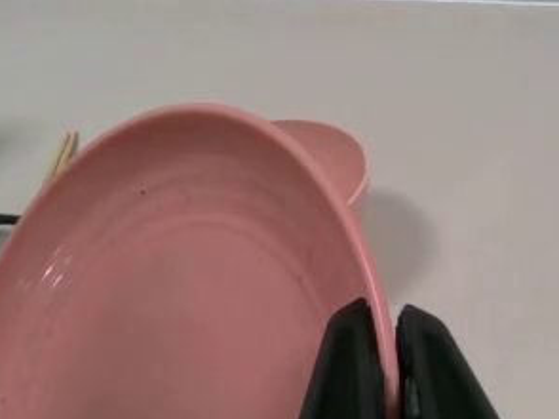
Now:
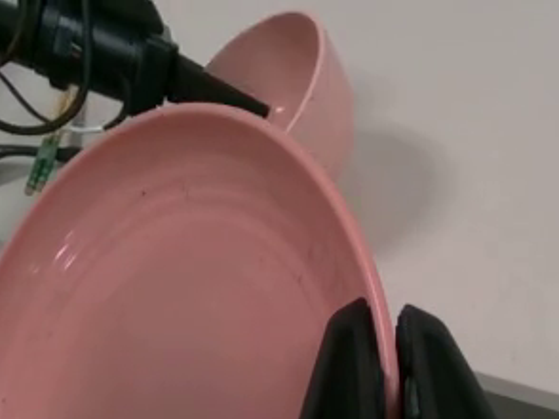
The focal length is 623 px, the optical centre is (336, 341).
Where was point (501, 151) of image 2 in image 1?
[466, 235]
